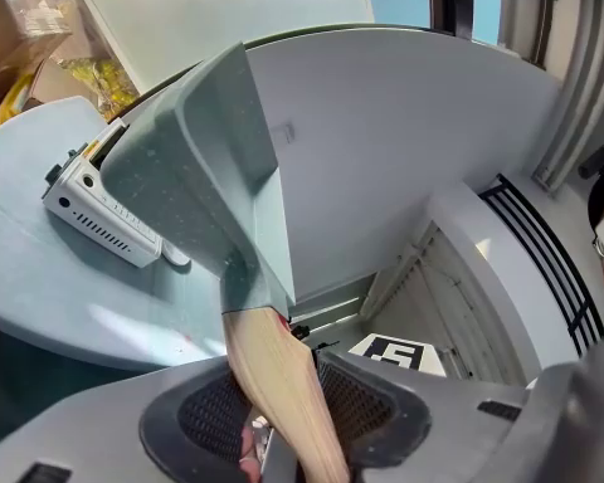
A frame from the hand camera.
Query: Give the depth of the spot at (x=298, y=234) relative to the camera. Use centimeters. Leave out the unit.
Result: 134.5
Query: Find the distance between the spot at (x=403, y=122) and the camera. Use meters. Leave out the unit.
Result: 0.915
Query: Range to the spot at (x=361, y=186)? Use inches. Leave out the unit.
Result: 47.0
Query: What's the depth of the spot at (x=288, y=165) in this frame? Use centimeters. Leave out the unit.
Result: 91.5
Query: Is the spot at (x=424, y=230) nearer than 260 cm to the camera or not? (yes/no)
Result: yes
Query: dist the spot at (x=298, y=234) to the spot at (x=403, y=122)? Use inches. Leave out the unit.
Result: 37.3
